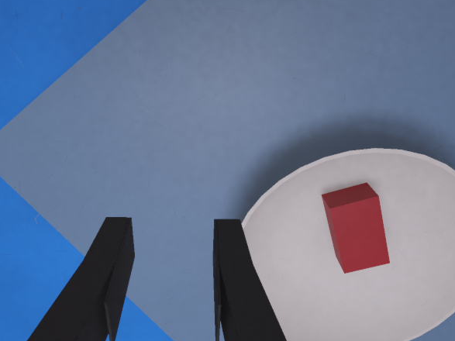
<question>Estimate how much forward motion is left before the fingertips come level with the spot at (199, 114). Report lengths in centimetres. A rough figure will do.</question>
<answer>Roughly 15cm</answer>
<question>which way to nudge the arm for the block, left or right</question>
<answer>Right</answer>
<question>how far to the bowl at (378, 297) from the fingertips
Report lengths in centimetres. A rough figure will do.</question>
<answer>Roughly 26cm</answer>
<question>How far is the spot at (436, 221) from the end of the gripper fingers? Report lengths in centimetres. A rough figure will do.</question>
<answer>Roughly 24cm</answer>
